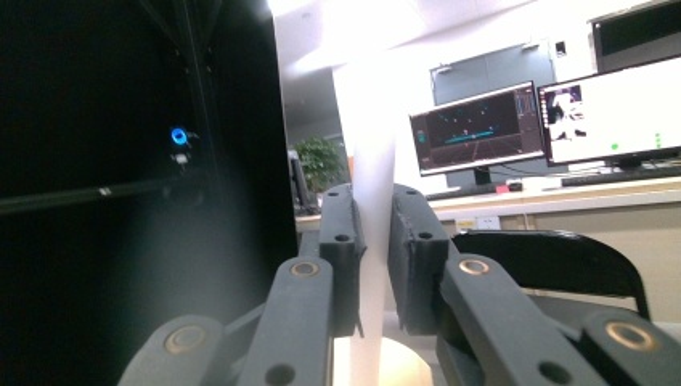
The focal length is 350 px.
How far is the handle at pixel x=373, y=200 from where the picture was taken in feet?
approx. 0.3 ft
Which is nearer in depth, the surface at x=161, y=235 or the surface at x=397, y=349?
the surface at x=397, y=349
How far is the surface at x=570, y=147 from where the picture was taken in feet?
approx. 4.8 ft
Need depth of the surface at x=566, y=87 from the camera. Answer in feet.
approx. 4.8 ft
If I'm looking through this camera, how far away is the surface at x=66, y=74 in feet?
approx. 4.4 ft
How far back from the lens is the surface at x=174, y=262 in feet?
approx. 5.4 ft
